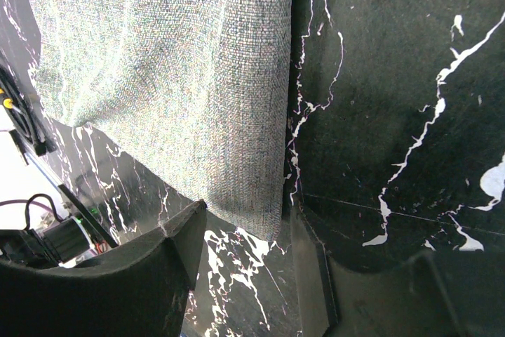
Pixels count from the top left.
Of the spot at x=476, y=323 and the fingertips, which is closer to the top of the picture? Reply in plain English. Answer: The fingertips are closer to the top edge than the spot at x=476, y=323.
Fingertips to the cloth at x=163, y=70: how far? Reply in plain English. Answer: Distance from the fingertips to the cloth at x=163, y=70: 3.3 inches.
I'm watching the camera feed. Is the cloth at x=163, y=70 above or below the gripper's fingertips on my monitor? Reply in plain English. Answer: The cloth at x=163, y=70 appears above the gripper's fingertips in the frame.
